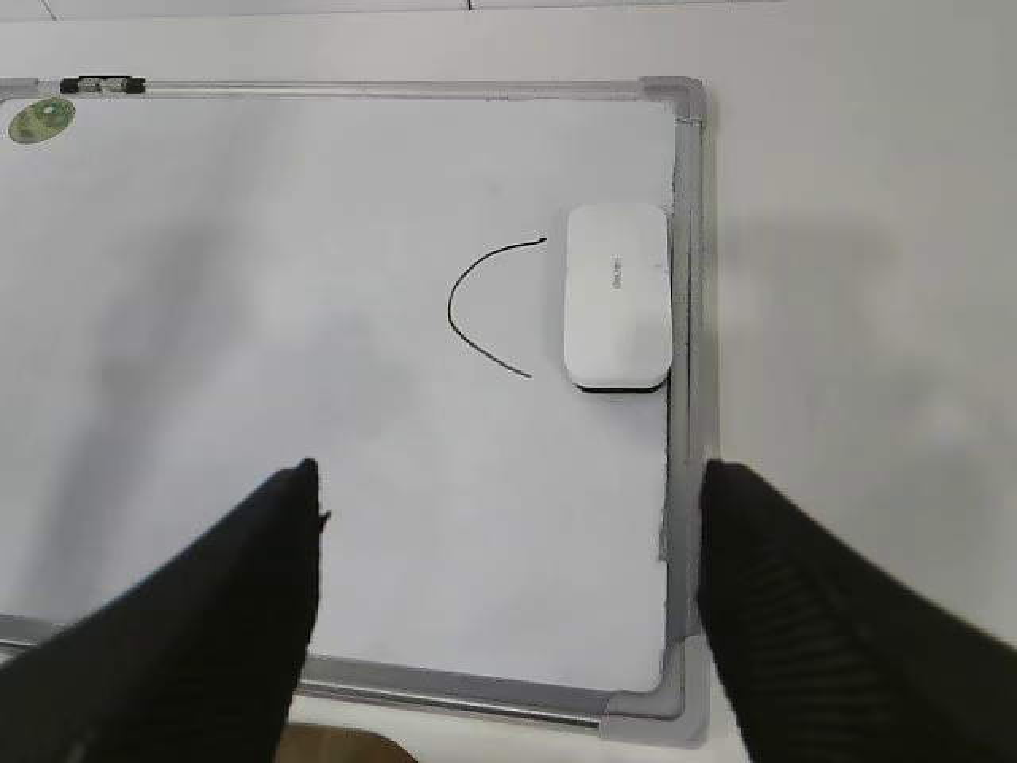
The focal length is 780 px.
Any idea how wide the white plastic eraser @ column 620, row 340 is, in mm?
61 millimeters wide.
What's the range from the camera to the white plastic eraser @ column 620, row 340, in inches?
Around 17.3 inches.
